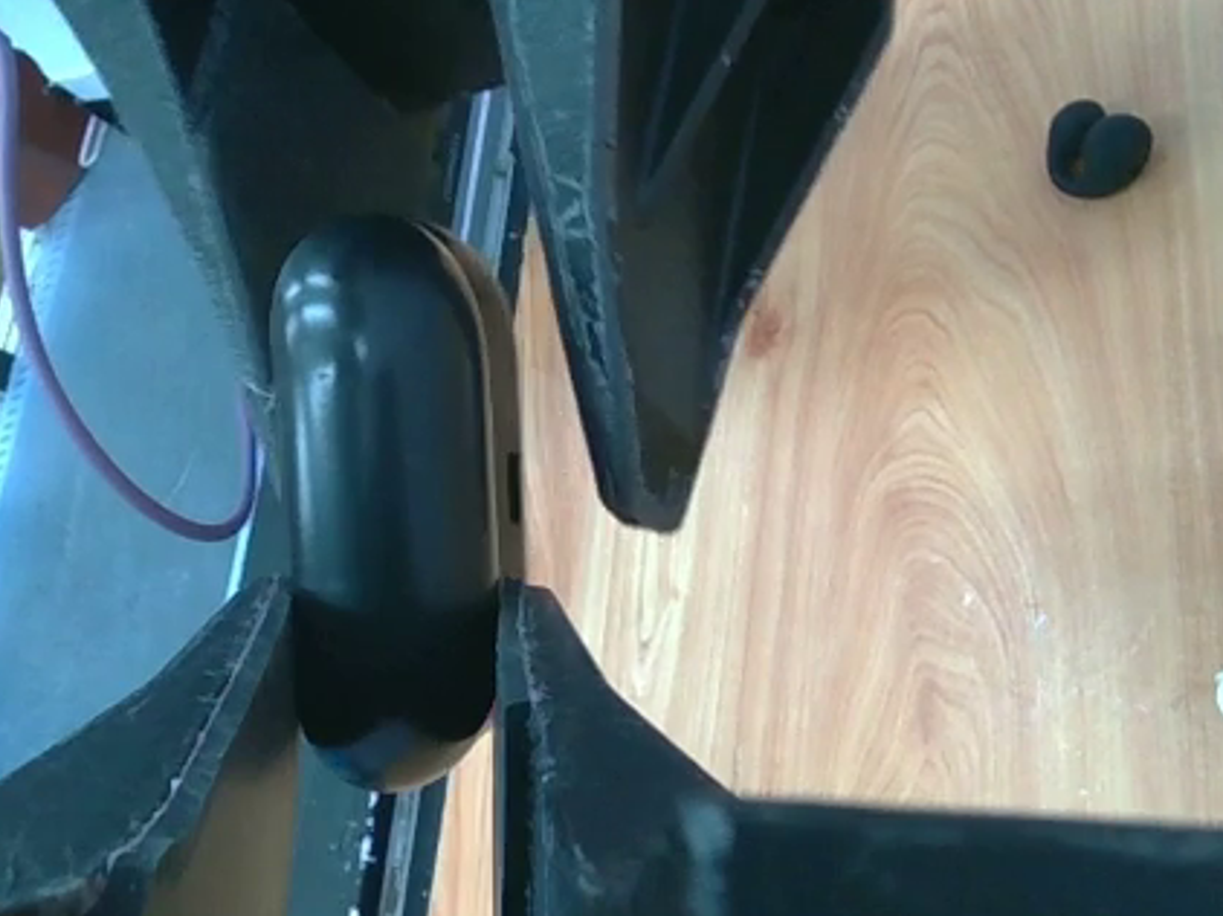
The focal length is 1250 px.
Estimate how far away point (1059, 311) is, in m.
0.307
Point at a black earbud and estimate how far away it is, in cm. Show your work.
Location: (1096, 140)
Opposite edges: (1049, 137), (1142, 170)
Apparent span = √((1142 − 1049)² + (170 − 137)²) = 99 px
Real span ≈ 2.4 cm
Distance = focal length × real span / apparent span = 1250 × 2.4 / 99 = 30.3 cm
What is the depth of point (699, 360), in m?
0.155
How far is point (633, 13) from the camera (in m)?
0.143
